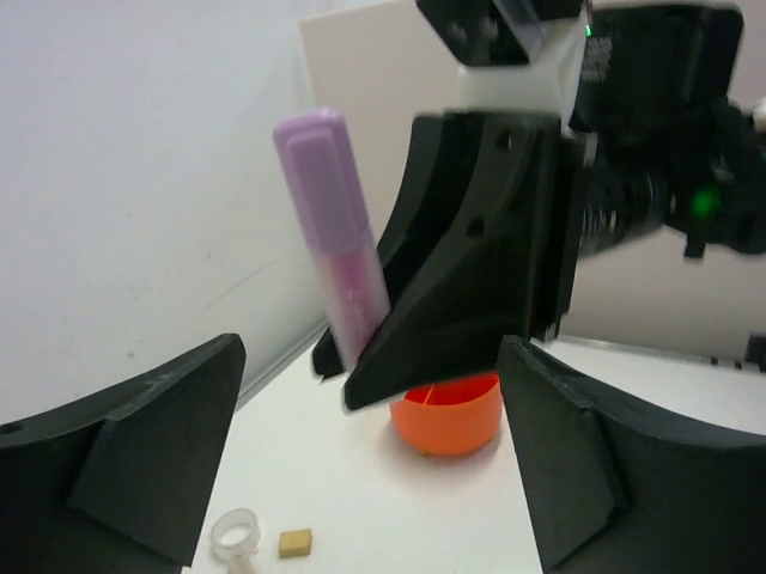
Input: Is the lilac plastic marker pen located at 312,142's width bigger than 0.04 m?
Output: nope
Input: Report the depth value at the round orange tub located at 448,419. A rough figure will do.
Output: about 53 cm
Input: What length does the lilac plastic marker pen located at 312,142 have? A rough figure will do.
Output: about 8 cm
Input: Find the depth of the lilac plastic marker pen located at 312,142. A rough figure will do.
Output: about 14 cm
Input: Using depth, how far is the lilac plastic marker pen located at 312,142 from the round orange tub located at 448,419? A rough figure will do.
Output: about 44 cm
